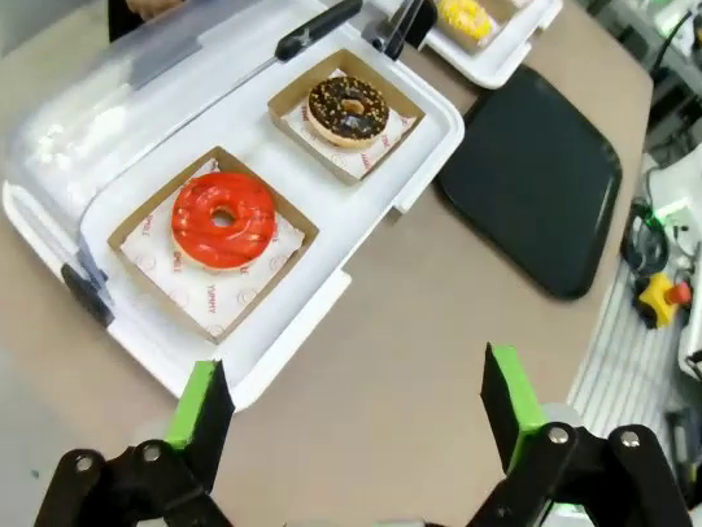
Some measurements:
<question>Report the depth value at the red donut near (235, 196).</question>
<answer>Roughly 41.4cm.</answer>
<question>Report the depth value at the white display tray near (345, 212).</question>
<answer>Roughly 48.0cm.</answer>
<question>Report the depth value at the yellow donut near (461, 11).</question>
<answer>Roughly 65.8cm.</answer>
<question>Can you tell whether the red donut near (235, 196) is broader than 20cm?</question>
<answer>No.</answer>
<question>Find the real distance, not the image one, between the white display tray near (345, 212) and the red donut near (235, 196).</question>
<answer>Roughly 12.1cm.</answer>
